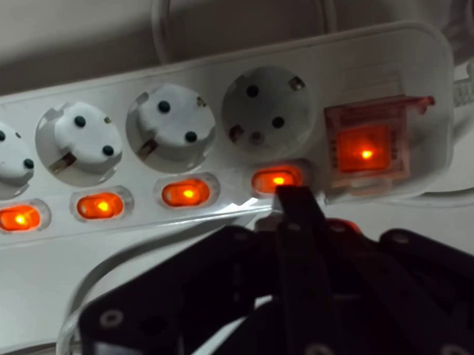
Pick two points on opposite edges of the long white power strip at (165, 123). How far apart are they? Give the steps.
Physical size ~ 7.2 cm
Edges: (158, 67), (178, 221)
Size in the image = sqrt((178 - 158)**2 + (221 - 67)**2) = 155 px
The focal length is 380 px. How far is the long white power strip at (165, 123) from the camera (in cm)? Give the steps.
Distance from the camera = focal length * physical size / size in the image = 380 * 7.2 / 155 = 17.7 cm
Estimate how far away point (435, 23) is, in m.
0.198
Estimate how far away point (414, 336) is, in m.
0.075
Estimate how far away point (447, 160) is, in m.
0.163
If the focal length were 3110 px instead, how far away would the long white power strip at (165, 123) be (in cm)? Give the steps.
Distance from the camera = focal length * physical size / size in the image = 3110 * 7.2 / 155 = 144.5 cm
